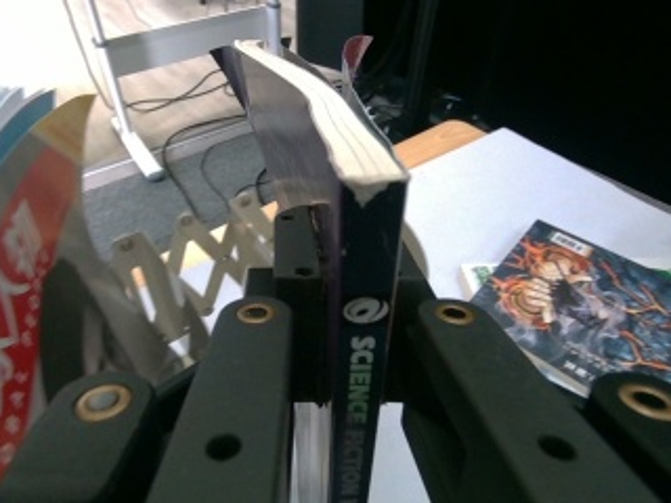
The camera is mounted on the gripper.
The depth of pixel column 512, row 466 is 5.0 cm.
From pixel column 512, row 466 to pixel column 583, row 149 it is 163.5 cm.
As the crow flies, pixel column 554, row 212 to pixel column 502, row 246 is 10.5 cm.
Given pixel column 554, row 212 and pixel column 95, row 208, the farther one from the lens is pixel column 95, row 208.
